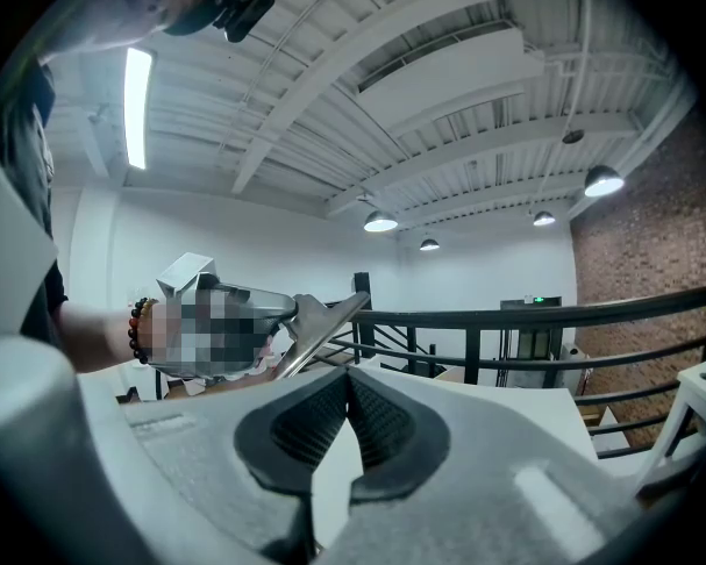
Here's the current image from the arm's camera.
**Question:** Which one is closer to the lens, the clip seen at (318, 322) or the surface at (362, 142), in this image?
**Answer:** The clip seen at (318, 322)

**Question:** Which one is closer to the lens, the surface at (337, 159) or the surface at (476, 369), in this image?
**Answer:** The surface at (476, 369)

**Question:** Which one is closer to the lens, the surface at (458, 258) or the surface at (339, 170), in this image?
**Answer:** The surface at (339, 170)

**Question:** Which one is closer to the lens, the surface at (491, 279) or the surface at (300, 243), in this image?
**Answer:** The surface at (300, 243)

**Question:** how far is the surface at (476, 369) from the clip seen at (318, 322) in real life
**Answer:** 2.6ft

